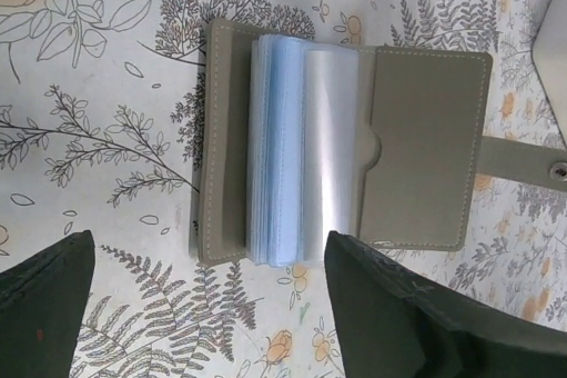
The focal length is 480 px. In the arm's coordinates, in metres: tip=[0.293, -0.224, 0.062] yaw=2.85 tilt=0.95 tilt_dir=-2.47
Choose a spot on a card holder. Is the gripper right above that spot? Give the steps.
Card holder: at (421, 88)
Going straight down, the gripper lands at: (131, 217)
Error right in the image ~ 0.142 m
Error up in the image ~ 0.054 m
Image right, in the arm's axes = (cos(yaw), sin(yaw)) = (cos(2.85), sin(2.85)) = (-0.958, 0.287)
Image up, in the arm's axes = (-sin(yaw), cos(yaw)) = (-0.287, -0.958)
Move = error right * image right + error up * image up = 0.142 * (-0.958, 0.287) + 0.054 * (-0.287, -0.958) = (-0.152, -0.011) m
New position = tip + move = (0.293, -0.224) + (-0.152, -0.011) = (0.141, -0.235) m
Distance to move = sqrt((-0.152)**2 + (-0.011)**2) = 0.152 m
Lined up (within 0.02 m)? 0.152 >= 0.02, so no
